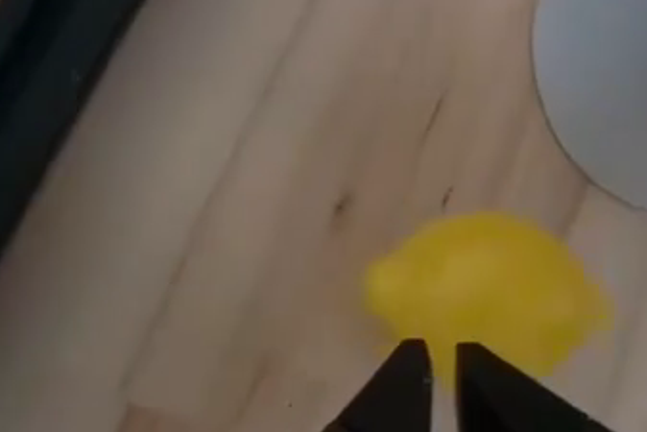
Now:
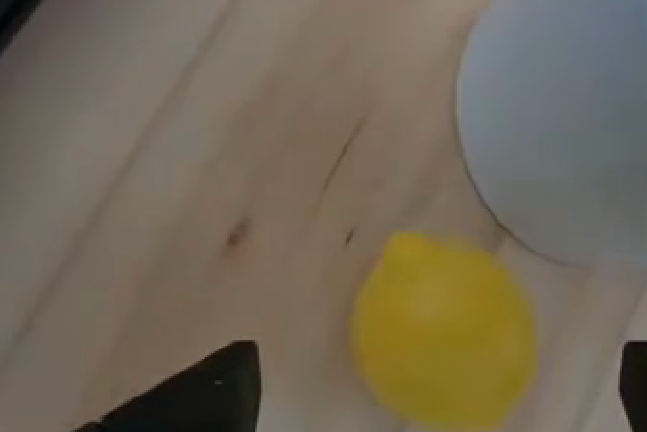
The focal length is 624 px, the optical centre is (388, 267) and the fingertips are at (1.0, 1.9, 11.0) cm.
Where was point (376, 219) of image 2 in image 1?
[469, 180]
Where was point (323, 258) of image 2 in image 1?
[423, 219]
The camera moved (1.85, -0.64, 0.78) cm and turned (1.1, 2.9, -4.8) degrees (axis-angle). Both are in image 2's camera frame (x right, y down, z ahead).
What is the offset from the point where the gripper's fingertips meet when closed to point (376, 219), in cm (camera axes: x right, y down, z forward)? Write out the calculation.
In image 1: (469, 180)
Lens distortion: small
Without the rotation = (469, 180) rotated by (-1.1, -2.9, 4.8) degrees = (443, 198)
Shift in x = 443 - 376 = 67 px
Pixels from centre = 443 - 388 = 55 px
Depth = (focal length * move right - pixels from centre * move ahead) / shift = (624 * 1.85 - 55 * 0.78) / 67 = (1154.4 - 42.9) / 67 = 1111.5 / 67 = 16.6 cm
Right of the camera = (x - centre x) * depth / focal length = (376 - 388) * 16.6 / 624 = -0.3 cm
Down from the camera = (y - centre y) * depth / focal length = (219 - 267) * 16.6 / 624 = -1.3 cm
Offset = (right, down, depth) - fingertips = (-0.3, -1.3, 16.6) - (1.0, 1.9, 11.0) = (-1.3, -3.2, 5.6) cm
Would closing now pinch that exact spot? no
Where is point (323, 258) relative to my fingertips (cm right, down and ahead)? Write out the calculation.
In image 1: (423, 219)
Lens distortion: small
Without the rotation = (423, 219) rotated by (-1.1, -2.9, 4.8) degrees = (395, 233)
Shift in x = 395 - 323 = 72 px
Pixels from centre = 395 - 388 = 7 px
Depth = (focal length * move right - pixels from centre * move ahead) / shift = (624 * 1.85 - 7 * 0.78) / 72 = (1154.4 - 5.46) / 72 = 1148.94 / 72 = 16.0 cm
Right of the camera = (x - centre x) * depth / focal length = (323 - 388) * 16.0 / 624 = -1.7 cm
Down from the camera = (y - centre y) * depth / focal length = (258 - 267) * 16.0 / 624 = -0.2 cm
Offset = (right, down, depth) - fingertips = (-1.7, -0.2, 16.0) - (1.0, 1.9, 11.0) = (-2.7, -2.1, 5.0) cm
Would closing now pinch that exact spot? no
